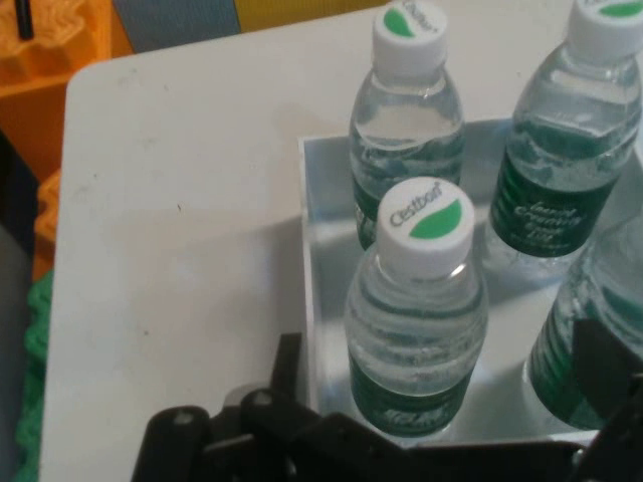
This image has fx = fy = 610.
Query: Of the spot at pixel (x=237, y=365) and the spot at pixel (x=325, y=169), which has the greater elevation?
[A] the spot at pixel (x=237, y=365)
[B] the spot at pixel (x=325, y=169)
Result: [B] the spot at pixel (x=325, y=169)
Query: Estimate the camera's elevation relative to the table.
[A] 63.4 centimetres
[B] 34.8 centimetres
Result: [B] 34.8 centimetres
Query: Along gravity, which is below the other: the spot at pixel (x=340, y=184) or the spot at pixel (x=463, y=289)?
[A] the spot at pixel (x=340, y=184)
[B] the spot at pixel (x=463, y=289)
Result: [A] the spot at pixel (x=340, y=184)
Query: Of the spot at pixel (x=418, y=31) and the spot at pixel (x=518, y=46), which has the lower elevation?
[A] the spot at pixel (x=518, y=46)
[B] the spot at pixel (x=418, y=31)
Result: [A] the spot at pixel (x=518, y=46)
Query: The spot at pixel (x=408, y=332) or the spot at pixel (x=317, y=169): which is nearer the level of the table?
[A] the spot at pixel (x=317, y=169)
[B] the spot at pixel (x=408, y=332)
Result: [A] the spot at pixel (x=317, y=169)
